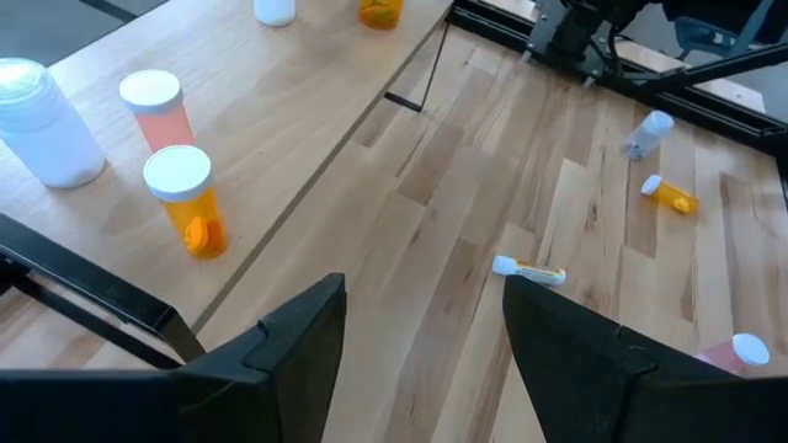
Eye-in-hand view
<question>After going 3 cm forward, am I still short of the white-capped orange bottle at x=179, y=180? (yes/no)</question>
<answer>Yes.</answer>
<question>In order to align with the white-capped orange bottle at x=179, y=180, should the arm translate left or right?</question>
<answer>Left!</answer>
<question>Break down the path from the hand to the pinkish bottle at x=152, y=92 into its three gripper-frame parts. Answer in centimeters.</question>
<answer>12.6 cm to the left, 5.0 cm up and 10.0 cm forward to get there.</answer>
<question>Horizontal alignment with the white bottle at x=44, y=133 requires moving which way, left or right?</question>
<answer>Left for the white bottle at x=44, y=133.</answer>
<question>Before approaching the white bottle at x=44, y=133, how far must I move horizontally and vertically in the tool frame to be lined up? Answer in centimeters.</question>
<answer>To center the white bottle at x=44, y=133 on the tool axis, the gripper moves 17.9 cm to the left and 3.2 cm up.</answer>
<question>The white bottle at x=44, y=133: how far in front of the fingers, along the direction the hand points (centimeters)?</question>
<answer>About 9.6 cm along the axis.</answer>
